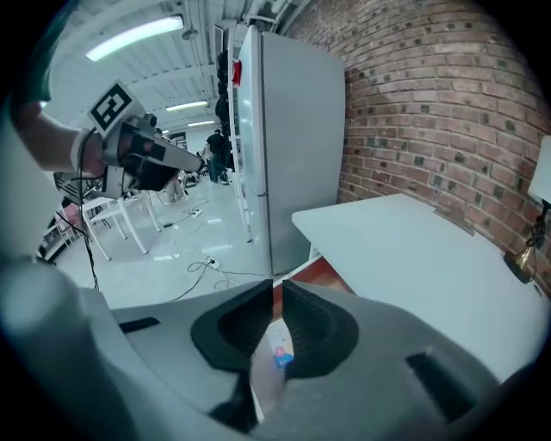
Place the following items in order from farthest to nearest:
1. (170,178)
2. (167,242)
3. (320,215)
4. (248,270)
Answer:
(167,242)
(248,270)
(320,215)
(170,178)

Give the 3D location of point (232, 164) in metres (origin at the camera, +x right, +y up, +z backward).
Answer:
(-0.374, 0.432, -1.011)

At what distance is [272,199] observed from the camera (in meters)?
0.67

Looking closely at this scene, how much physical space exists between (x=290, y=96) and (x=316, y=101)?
0.15 m

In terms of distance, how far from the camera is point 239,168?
104.7 centimetres

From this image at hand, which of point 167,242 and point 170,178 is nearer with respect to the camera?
point 170,178

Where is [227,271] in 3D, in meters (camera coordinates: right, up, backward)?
(-0.435, -0.480, -1.041)

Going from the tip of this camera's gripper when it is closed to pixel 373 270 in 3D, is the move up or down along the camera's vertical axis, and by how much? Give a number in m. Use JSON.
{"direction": "down", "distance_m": 0.031}

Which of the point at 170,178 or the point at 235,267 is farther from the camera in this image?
the point at 235,267

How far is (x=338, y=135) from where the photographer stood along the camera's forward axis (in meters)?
0.64

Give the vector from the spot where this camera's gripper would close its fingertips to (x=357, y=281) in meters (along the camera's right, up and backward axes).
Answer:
(0.121, -0.039, -0.050)

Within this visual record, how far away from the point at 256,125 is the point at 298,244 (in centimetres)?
75.6

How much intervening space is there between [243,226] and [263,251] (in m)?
0.92

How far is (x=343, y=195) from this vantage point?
2.858ft

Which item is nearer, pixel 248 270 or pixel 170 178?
pixel 170 178

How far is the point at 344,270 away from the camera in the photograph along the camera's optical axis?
0.18 meters

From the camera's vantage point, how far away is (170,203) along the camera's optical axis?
8.375 feet

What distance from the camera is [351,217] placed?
1.019ft

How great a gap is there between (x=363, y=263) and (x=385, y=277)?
0.132ft

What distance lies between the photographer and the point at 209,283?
3.010 ft

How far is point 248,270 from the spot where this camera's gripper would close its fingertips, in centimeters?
106.9

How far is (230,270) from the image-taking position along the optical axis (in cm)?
105.8

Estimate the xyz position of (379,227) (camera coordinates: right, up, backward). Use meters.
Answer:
(0.242, -0.027, -0.264)

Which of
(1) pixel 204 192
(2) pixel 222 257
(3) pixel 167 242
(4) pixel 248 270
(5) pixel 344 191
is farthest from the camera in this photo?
(1) pixel 204 192

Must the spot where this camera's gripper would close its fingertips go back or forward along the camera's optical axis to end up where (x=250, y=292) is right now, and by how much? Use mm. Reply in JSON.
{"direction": "back", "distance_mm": 22}

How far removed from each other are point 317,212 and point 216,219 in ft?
6.05

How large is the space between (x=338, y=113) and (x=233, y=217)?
5.771ft
